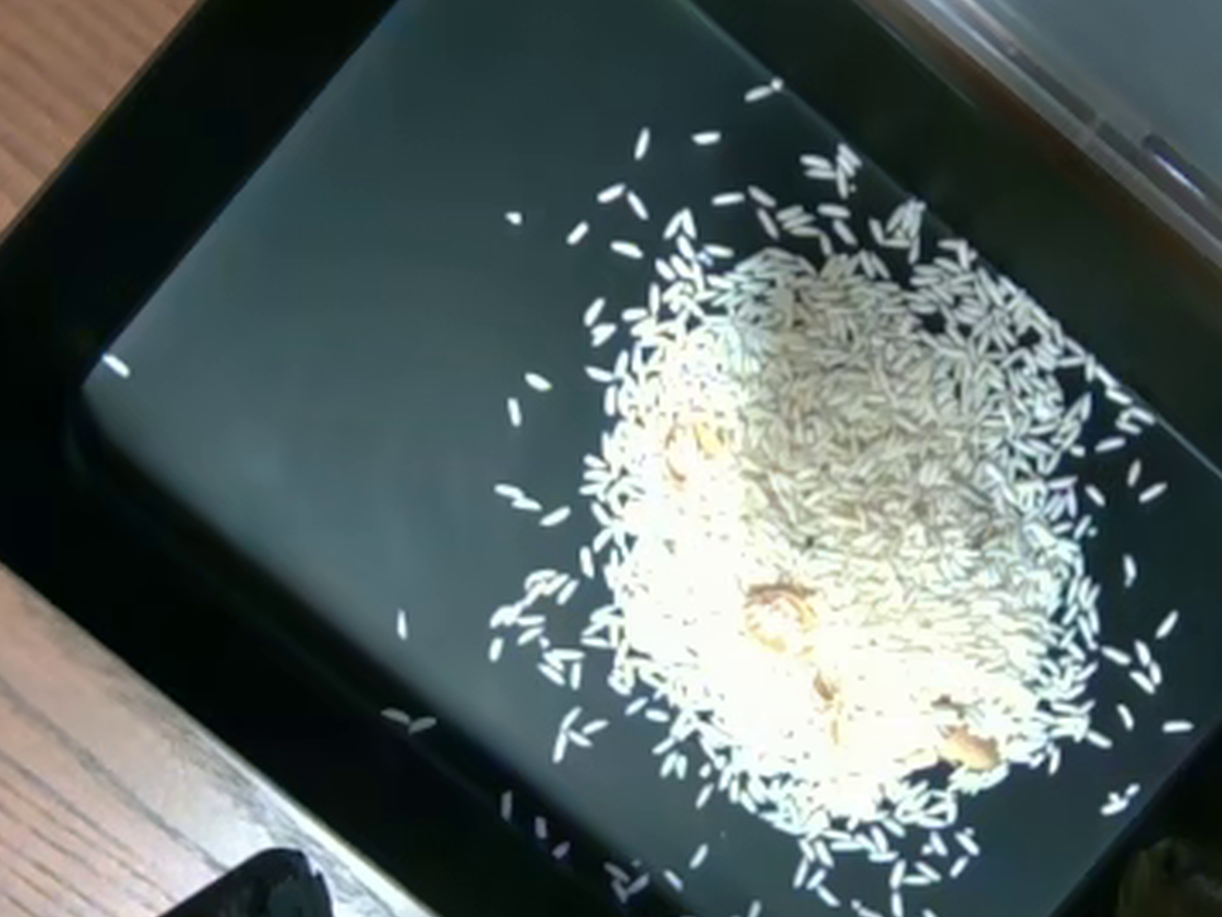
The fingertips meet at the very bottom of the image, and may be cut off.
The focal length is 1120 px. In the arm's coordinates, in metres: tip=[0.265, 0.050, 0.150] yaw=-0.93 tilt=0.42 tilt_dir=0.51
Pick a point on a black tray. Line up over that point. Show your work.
Black tray: at (324, 307)
Spot straight below the gripper: (672, 635)
Error right in the image ≈ -0.077 m
Error up in the image ≈ 0.072 m
Image right, in the arm's axes = (cos(yaw), sin(yaw)) = (cos(-0.93), sin(-0.93)) = (0.598, -0.802)
Image up, in the arm's axes = (-sin(yaw), cos(yaw)) = (0.802, 0.598)
Move = error right × image right + error up × image up = -0.077 × (0.598, -0.802) + 0.072 × (0.802, 0.598) = (0.012, 0.105) m
New position = tip + move = (0.265, 0.050) + (0.012, 0.105) = (0.277, 0.155) m
Distance to move = √(0.012² + 0.105²) = 0.106 m
Already lined up (within 0.02 m)? 0.106 ≥ 0.02, so no
